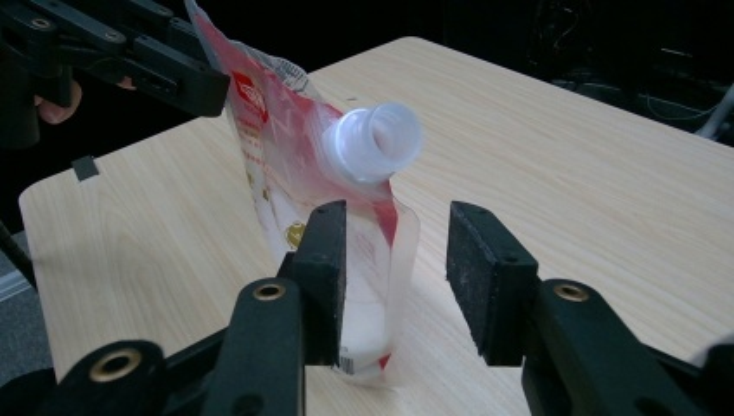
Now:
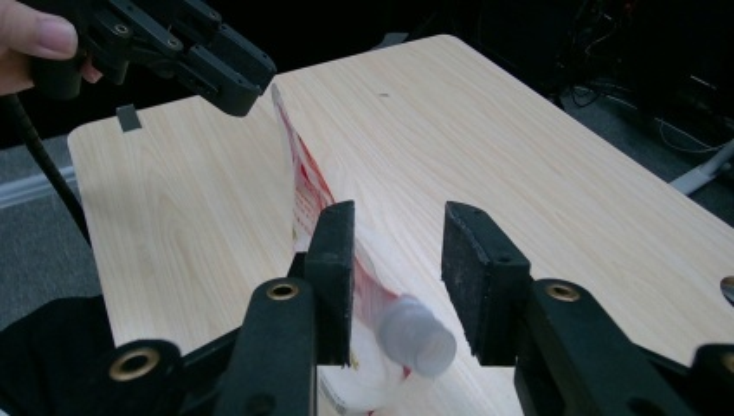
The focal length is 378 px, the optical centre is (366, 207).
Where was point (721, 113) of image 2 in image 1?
[703, 78]
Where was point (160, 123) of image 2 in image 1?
[118, 166]
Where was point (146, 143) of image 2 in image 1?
[104, 187]
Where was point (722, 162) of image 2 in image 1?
[720, 122]
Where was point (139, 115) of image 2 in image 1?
[96, 162]
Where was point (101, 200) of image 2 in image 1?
[53, 252]
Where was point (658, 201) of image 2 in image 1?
[667, 145]
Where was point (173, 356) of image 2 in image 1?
on the gripper
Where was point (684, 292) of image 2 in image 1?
[727, 230]
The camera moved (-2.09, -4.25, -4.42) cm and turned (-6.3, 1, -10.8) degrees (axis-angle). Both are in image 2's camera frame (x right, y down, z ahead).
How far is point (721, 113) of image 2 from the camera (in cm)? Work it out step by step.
Match in image 1: (703, 78)
Lens distortion: small
With the camera's turn undone = (703, 78) rotated by (6.3, -1, 10.8) degrees = (725, 100)
Disparity in y = 100 - 113 = -13 px
Pixels from centre = 100 - 207 = -107 px
Depth = (focal length × move down - pixels from centre × move ahead) / disparity = (378 × (-4.25) - (-107) × (-4.42)) / (-13) = (-1606.5 - 472.94) / (-13) = -2079.44 / (-13) = 160.0 cm
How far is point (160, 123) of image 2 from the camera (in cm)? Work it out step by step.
Match in image 1: (118, 166)
Lens distortion: small
With the camera's turn undone = (118, 166) rotated by (6.3, -1, 10.8) degrees = (119, 74)
Disparity in y = 74 - 123 = -49 px
Pixels from centre = 74 - 207 = -133 px
Depth = (focal length × move down - pixels from centre × move ahead) / disparity = (378 × (-4.25) - (-133) × (-4.42)) / (-49) = (-1606.5 - 587.86) / (-49) = -2194.36 / (-49) = 44.8 cm
